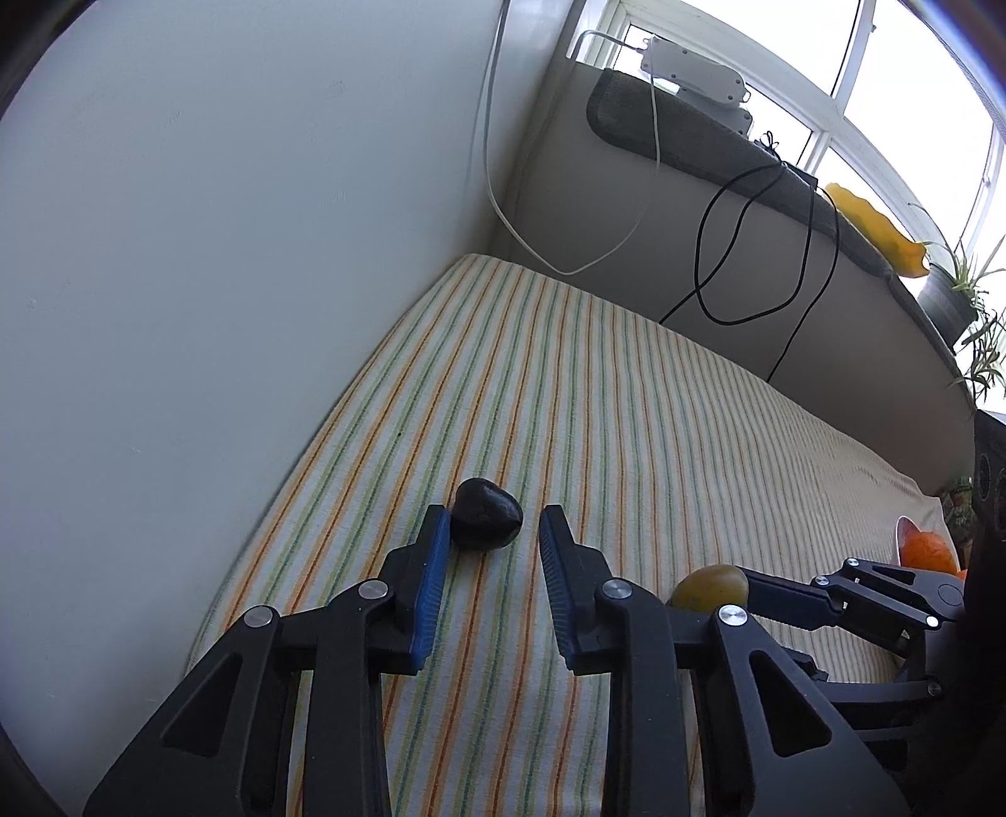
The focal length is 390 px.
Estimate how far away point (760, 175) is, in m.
0.27
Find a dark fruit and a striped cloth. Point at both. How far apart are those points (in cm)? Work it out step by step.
Dark fruit: pixel (487, 517), depth ≈ 11.9 cm
Striped cloth: pixel (676, 464), depth ≈ 18.2 cm
Gap in the image plane ≈ 9.6 cm
Depth gap = 18.2 - 11.9 = 6.3 cm
Total distance = √(gap in the image plane² + depth gap²) = √(9.6² + 6.3²) = 11.5 cm
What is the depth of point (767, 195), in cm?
27.8
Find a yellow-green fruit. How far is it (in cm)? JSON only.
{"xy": [703, 591], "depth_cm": 11.6}
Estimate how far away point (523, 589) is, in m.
0.12
